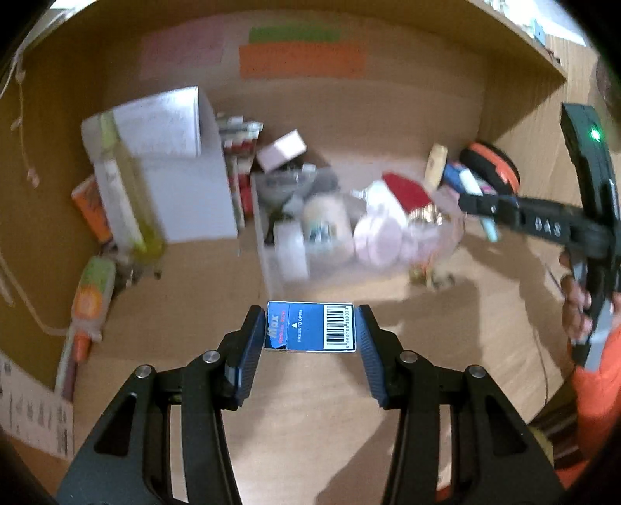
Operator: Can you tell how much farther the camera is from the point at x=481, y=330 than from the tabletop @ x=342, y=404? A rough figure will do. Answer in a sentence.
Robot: The range offset of the point at x=481, y=330 beyond the tabletop @ x=342, y=404 is 44 mm.
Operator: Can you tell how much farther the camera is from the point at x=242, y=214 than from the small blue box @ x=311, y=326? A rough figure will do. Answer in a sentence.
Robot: The range offset of the point at x=242, y=214 beyond the small blue box @ x=311, y=326 is 223 mm.
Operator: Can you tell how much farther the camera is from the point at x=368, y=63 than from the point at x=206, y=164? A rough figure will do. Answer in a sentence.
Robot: The range offset of the point at x=368, y=63 beyond the point at x=206, y=164 is 53 mm.
